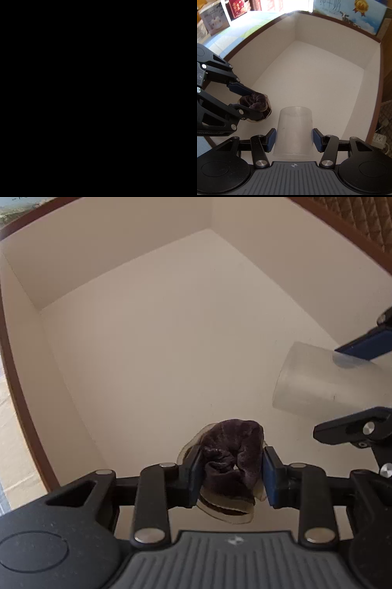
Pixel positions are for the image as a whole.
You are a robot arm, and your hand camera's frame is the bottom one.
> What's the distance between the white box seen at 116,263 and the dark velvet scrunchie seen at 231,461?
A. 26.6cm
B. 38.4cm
A
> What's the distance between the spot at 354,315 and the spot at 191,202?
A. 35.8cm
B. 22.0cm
B
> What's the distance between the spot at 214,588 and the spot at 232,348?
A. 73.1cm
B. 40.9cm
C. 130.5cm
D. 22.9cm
D
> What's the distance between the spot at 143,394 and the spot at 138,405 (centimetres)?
1.1cm
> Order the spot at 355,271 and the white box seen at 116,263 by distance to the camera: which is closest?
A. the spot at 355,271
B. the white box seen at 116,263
A
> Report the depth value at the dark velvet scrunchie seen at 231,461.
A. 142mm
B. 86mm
A
